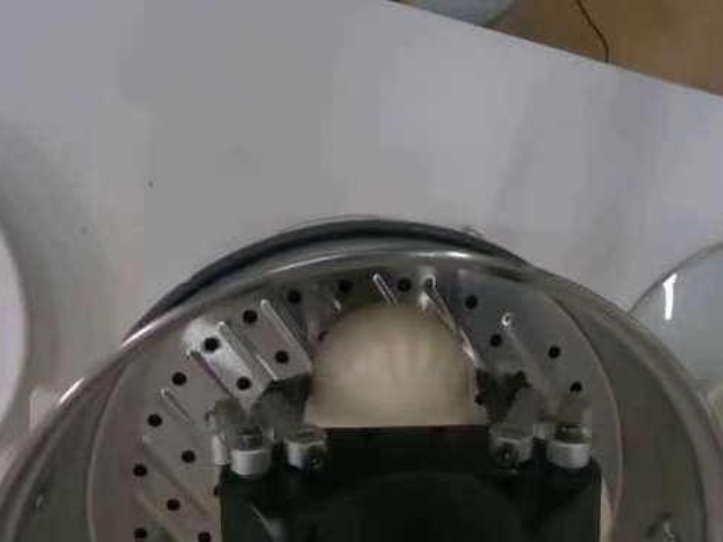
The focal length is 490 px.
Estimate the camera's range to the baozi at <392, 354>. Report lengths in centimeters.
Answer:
23.4 cm
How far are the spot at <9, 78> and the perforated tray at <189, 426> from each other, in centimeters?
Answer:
27.2 cm
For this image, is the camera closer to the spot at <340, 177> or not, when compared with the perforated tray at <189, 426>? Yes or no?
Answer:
no
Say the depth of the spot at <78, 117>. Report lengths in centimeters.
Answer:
34.6 cm
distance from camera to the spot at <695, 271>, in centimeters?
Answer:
40.2 cm
